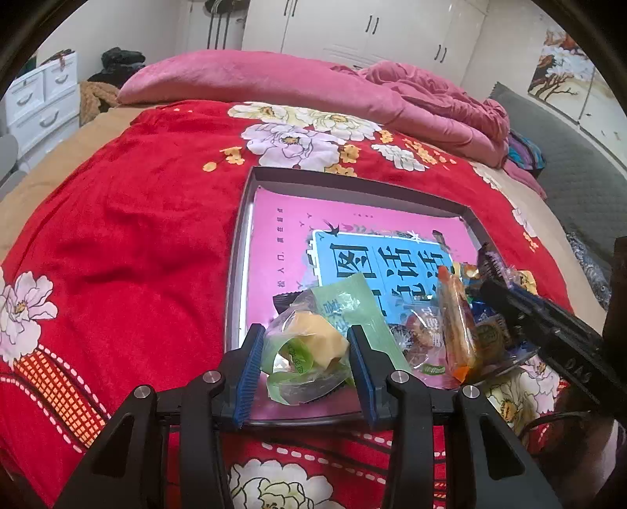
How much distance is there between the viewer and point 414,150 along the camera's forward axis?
1.383 feet

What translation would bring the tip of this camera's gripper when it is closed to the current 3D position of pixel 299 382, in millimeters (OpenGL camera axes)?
(-5, -21, 21)

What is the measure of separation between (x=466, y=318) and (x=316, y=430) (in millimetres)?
135

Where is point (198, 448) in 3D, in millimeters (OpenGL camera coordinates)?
(-29, -47, -46)

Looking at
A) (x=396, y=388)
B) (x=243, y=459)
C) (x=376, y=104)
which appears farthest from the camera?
(x=376, y=104)

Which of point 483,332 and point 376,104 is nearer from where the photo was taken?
point 483,332

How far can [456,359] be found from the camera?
144 mm

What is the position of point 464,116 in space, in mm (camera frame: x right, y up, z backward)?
(563, 551, -610)

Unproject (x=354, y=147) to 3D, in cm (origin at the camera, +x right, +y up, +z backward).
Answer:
(6.8, 18.3, -32.8)

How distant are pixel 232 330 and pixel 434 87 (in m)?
1.036

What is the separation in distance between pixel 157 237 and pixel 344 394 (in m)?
0.193

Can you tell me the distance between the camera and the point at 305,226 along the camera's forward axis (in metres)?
0.229

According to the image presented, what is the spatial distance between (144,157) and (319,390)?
342 mm

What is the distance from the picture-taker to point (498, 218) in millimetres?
341

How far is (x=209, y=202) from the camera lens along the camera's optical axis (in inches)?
8.61

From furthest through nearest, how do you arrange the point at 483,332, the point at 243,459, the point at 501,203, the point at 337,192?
1. the point at 501,203
2. the point at 337,192
3. the point at 483,332
4. the point at 243,459

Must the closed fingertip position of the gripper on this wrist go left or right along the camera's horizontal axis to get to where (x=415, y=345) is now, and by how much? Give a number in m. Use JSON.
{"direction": "right", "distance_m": 0.070}

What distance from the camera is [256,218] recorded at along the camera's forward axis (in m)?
0.217

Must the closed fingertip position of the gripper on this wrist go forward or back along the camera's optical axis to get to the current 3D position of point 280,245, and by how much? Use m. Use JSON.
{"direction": "forward", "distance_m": 0.077}

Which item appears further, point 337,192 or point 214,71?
point 214,71

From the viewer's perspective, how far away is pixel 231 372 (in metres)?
0.081

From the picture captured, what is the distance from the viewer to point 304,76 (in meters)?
0.459

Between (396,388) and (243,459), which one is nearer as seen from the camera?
(396,388)

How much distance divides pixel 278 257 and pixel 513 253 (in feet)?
1.195

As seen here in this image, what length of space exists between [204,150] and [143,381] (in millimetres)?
286

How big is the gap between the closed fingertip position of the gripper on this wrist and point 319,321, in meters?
0.020

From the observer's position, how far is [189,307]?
157 mm
